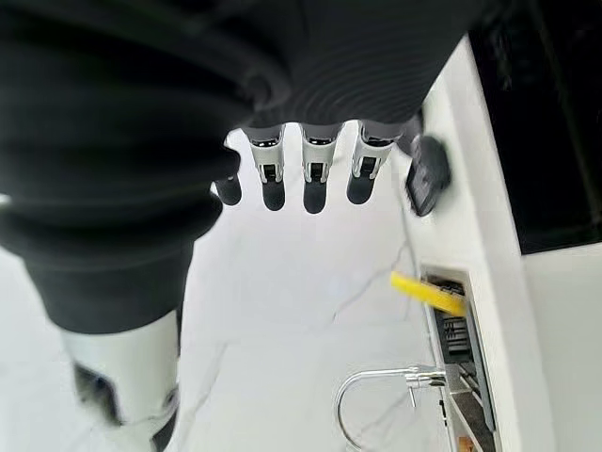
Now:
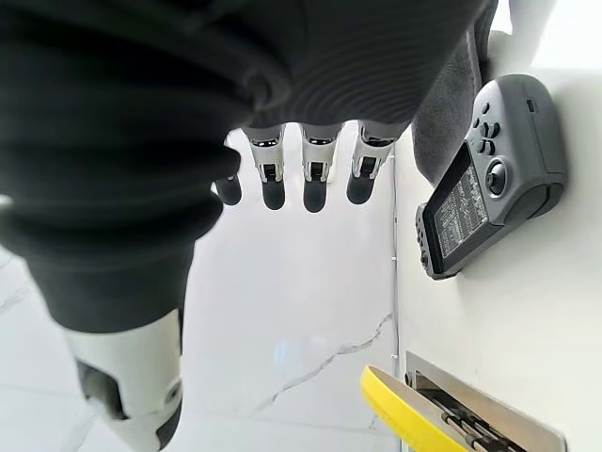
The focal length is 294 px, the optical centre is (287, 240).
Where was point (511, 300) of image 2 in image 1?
[447, 221]
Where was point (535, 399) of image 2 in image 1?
[459, 261]
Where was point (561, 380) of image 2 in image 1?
[463, 250]
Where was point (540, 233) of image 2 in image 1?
[449, 190]
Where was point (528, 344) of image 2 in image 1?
[454, 239]
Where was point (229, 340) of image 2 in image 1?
[294, 287]
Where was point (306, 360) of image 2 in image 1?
[351, 287]
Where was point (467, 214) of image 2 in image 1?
[419, 186]
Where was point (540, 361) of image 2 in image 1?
[458, 245]
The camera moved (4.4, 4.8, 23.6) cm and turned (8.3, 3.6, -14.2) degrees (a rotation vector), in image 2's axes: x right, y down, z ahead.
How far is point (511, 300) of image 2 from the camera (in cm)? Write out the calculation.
Match in image 1: (447, 221)
Lens distortion: small
Corrected for the turn = (447, 221) rotated by (-8.3, -3.6, 14.2) degrees = (420, 300)
Shift in x = 420 - 511 = -91 px
Pixels from centre = 420 - 287 = 133 px
Depth = (focal length · move right - pixels from centre · move ahead) / shift = (294 · 4.4 - 133 · 23.6) / (-91) = (1293.6 - 3138.8) / (-91) = -1845.2 / (-91) = 20.3 cm
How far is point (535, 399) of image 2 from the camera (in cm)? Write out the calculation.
Match in image 1: (459, 261)
Lens distortion: small
Corrected for the turn = (459, 261) rotated by (-8.3, -3.6, 14.2) degrees = (425, 342)
Shift in x = 425 - 535 = -110 px
Pixels from centre = 425 - 287 = 138 px
Depth = (focal length · move right - pixels from centre · move ahead) / shift = (294 · 4.4 - 138 · 23.6) / (-110) = (1293.6 - 3256.8) / (-110) = -1963.2 / (-110) = 17.8 cm
